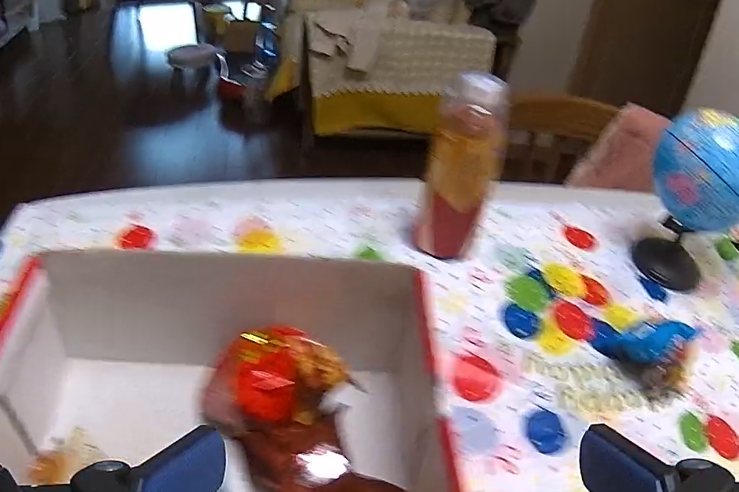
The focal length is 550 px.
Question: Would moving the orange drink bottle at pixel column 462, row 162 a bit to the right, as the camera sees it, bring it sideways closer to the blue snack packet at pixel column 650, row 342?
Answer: Yes

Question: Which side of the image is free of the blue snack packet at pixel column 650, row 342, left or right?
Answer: Left

